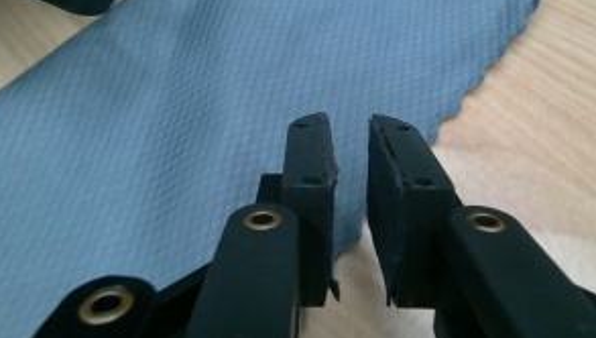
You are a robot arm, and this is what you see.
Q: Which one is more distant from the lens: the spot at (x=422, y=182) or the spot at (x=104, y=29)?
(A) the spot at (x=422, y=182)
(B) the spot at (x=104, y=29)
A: (B)
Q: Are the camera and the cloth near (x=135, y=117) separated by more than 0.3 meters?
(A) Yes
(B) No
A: (B)
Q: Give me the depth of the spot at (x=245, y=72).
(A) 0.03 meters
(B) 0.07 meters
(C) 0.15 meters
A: (C)
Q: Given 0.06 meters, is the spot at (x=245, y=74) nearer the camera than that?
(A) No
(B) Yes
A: (A)
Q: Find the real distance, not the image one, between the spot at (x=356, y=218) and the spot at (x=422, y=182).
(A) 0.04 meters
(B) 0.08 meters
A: (A)
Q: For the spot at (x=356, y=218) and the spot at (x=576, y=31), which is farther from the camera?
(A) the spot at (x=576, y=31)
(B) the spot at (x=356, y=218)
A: (A)
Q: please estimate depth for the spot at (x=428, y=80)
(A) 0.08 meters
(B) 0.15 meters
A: (B)
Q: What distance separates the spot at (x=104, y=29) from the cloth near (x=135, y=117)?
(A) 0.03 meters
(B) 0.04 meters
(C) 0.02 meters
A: (B)
